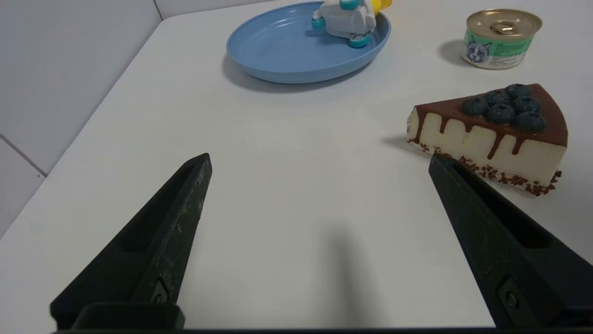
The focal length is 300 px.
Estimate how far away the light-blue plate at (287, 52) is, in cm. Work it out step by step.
Real span ≈ 19.3 cm
Opposite edges: (228, 54), (390, 30)
Apparent span = √((390 − 228)² + (54 − 30)²) = 164 px
Depth = focal length × real span ÷ apparent span = 300 × 19.3 ÷ 164 = 35.3 cm
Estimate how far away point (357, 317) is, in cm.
15.9
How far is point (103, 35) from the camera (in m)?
0.386
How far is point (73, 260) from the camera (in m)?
0.208
